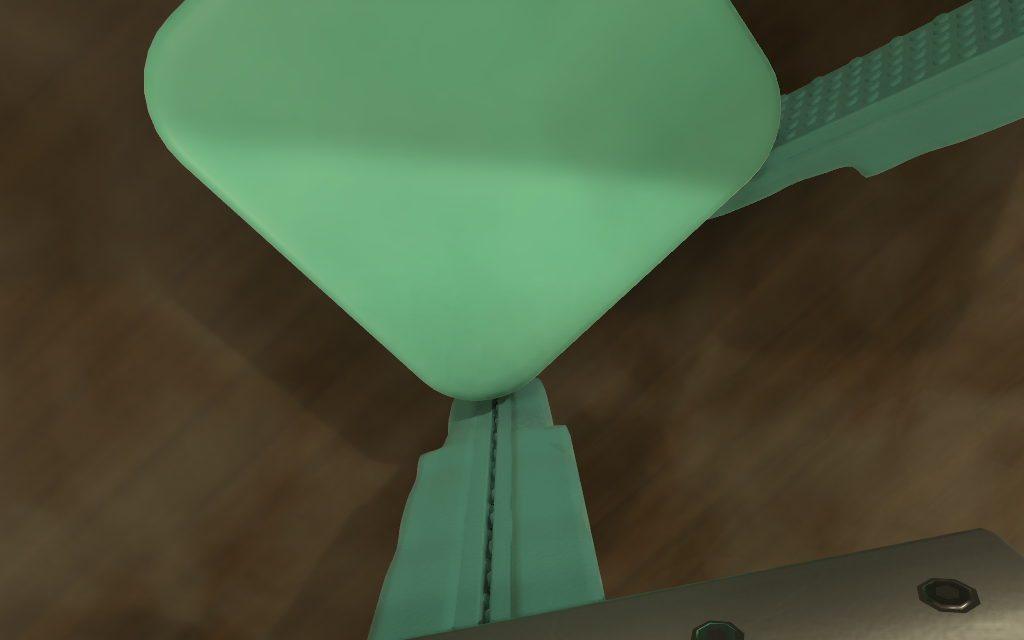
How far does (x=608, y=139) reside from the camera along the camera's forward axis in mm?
133

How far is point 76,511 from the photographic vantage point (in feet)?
0.611

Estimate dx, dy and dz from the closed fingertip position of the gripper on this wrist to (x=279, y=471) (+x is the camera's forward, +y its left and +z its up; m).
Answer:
(0.011, 0.064, -0.015)

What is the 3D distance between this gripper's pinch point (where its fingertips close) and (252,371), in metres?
0.069

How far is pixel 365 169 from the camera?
0.410 feet

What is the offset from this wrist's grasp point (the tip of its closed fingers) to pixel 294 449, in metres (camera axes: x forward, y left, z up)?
(0.010, 0.059, -0.009)

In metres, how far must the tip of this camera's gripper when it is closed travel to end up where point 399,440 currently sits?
0.035

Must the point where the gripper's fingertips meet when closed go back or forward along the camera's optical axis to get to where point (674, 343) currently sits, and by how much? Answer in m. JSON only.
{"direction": "forward", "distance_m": 0.024}

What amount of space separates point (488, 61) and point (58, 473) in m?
0.155

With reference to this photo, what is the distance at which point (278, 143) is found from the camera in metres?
0.121

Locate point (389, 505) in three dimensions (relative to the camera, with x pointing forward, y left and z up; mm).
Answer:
(205, 36, -55)

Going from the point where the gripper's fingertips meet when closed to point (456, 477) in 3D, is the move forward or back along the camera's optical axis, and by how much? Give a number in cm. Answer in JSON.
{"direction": "back", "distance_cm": 5.4}

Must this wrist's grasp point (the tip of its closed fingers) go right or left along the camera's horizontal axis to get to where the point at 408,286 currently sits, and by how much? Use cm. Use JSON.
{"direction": "left", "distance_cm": 1.8}

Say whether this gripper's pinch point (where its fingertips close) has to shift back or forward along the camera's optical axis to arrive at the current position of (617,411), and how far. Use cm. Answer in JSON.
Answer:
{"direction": "forward", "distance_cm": 2.8}

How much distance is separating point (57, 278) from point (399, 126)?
10.2 cm

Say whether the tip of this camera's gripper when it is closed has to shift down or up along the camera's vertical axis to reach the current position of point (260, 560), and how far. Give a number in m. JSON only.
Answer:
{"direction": "down", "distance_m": 0.043}

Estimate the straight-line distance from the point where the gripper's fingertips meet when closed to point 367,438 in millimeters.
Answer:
42

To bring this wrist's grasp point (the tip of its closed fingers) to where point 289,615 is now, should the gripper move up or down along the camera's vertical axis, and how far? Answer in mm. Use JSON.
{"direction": "down", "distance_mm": 62}

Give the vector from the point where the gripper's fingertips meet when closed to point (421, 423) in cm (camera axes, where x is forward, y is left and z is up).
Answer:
(1.5, 2.4, -0.2)

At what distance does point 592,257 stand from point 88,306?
0.407 ft
